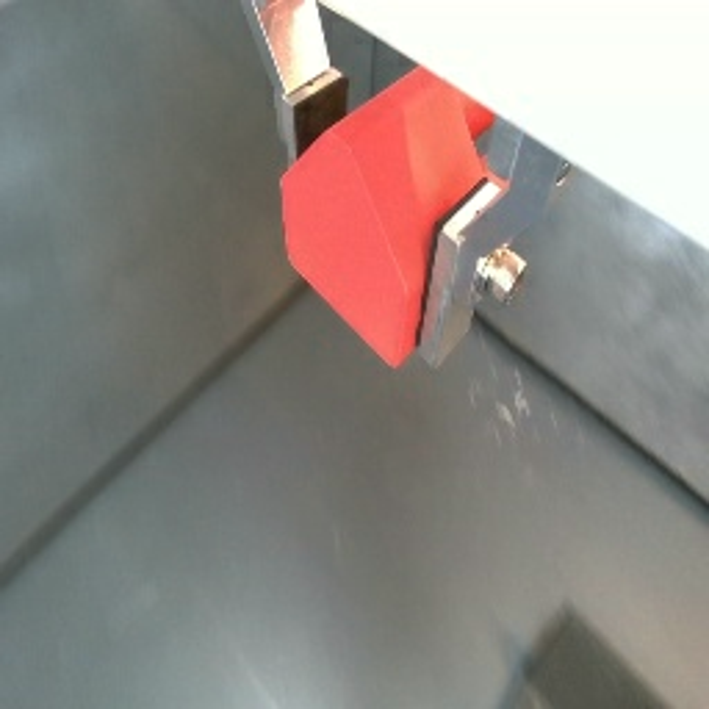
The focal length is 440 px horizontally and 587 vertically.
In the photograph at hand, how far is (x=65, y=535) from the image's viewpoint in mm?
274

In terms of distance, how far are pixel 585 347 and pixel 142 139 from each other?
0.326 meters

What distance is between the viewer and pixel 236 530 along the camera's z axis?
10.91 inches

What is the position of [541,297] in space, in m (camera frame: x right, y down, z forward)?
(0.146, -0.033, 0.323)

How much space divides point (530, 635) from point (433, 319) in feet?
0.651

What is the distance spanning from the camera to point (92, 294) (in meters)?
0.277

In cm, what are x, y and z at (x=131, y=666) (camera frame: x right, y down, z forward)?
(-12.1, 13.1, 24.2)

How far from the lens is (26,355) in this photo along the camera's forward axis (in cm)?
25.9

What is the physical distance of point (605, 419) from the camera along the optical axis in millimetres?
313

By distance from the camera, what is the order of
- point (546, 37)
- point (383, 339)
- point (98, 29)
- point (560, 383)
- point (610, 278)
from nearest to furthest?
point (546, 37) → point (383, 339) → point (98, 29) → point (610, 278) → point (560, 383)

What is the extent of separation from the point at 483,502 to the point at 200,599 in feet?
0.602

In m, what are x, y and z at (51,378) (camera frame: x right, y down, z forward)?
(-0.183, 0.010, 0.267)

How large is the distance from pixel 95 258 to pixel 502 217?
264 mm

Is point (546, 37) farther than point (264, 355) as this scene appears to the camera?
No

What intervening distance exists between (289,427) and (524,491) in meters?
0.164

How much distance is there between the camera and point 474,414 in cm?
31.6

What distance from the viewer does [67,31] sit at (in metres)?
0.264

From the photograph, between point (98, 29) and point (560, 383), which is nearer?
point (98, 29)

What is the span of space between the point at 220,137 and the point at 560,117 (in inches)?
11.63

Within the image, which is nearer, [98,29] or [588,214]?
[98,29]

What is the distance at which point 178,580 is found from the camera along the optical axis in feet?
0.862

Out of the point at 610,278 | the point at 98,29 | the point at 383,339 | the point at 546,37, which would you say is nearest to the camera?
the point at 546,37

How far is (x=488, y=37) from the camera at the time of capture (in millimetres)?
72
